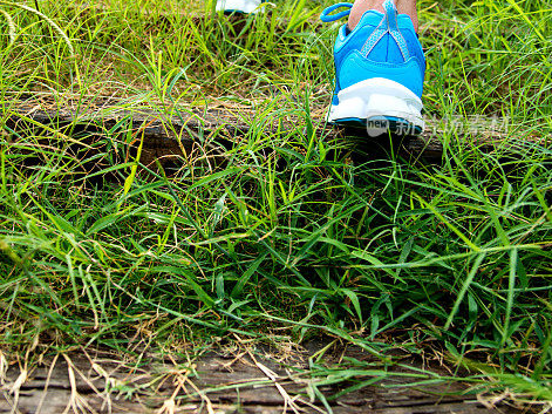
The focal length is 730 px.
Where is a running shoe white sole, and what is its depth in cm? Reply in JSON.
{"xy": [379, 107], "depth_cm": 65.5}
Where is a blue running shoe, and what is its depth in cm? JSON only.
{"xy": [377, 72], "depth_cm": 68.2}
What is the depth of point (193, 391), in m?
0.54
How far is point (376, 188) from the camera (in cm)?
69.8
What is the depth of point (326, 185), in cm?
70.4
